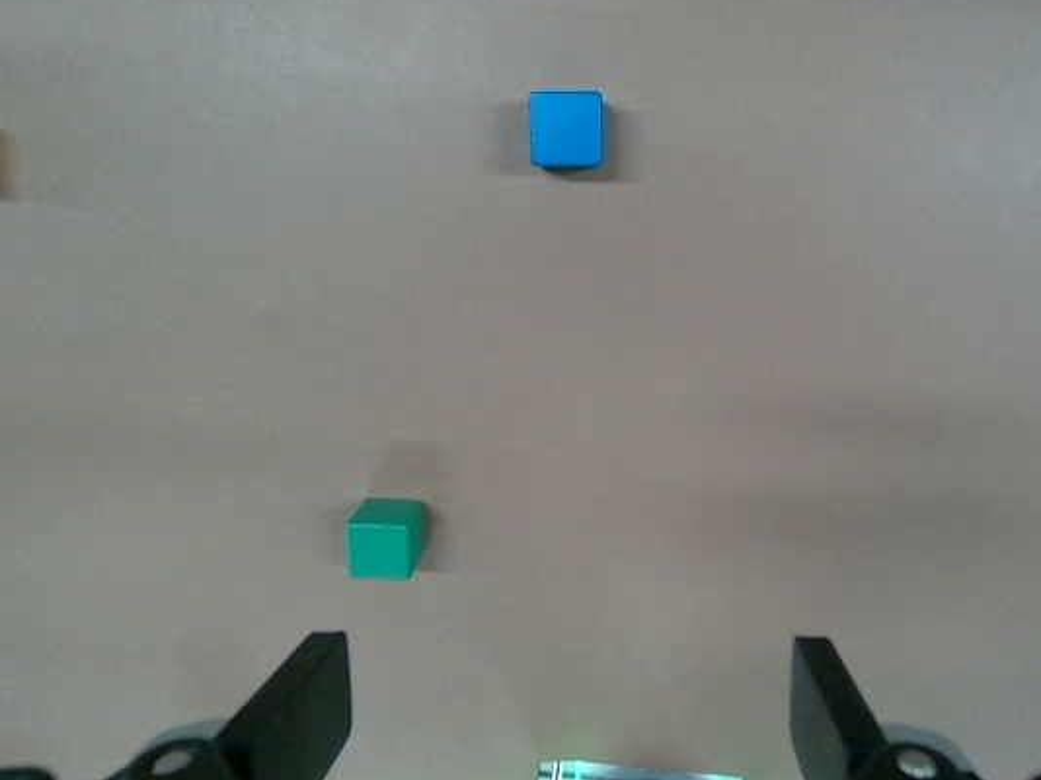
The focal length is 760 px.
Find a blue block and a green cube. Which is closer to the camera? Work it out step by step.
Blue block: pixel (566, 119), depth ≈ 51.8 cm
Green cube: pixel (386, 525), depth ≈ 59.6 cm
Comparison: 51.8 < 59.6
Closer to the camera: blue block
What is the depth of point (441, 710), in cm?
69.4
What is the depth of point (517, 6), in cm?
54.2
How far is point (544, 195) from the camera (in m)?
0.577
